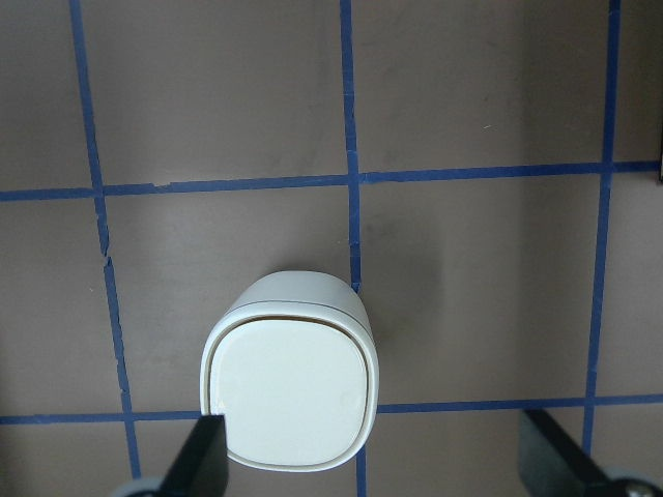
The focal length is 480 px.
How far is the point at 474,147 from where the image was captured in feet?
1.450

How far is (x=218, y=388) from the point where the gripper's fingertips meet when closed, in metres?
0.215

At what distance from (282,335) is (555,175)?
0.295 meters

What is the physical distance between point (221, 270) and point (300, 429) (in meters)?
0.184

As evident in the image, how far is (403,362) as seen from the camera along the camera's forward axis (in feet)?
1.597

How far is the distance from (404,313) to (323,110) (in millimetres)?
210

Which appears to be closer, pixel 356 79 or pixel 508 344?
pixel 356 79

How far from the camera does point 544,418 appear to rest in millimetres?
136

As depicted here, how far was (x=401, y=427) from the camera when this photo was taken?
501 millimetres

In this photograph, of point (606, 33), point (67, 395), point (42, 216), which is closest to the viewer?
point (606, 33)

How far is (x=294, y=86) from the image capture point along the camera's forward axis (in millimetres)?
433

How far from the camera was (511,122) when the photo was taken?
437 mm

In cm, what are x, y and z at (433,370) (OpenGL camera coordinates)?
(9.8, -12.7, -48.8)

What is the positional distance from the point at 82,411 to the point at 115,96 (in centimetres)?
32.6

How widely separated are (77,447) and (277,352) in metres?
0.326

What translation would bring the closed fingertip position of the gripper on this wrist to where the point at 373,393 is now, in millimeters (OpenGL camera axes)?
(15, -48, -190)

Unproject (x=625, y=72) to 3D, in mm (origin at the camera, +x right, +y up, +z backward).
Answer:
(257, 154, -426)

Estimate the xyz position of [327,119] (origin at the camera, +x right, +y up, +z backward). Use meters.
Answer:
(-0.009, 0.115, -0.439)

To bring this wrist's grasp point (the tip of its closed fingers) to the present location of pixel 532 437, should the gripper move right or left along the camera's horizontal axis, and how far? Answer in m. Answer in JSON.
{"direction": "right", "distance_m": 0.044}

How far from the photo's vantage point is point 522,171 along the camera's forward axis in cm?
44.5

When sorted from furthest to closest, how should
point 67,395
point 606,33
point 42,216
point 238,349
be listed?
point 67,395 > point 42,216 > point 606,33 > point 238,349

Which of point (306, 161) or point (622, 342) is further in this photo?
point (622, 342)

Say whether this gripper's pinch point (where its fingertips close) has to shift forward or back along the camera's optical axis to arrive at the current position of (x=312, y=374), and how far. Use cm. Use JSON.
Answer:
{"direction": "forward", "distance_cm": 18.4}

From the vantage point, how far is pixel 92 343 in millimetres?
488

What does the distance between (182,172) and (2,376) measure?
0.295m

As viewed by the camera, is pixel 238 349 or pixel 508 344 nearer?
pixel 238 349

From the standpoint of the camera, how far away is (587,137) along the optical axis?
43.8 centimetres
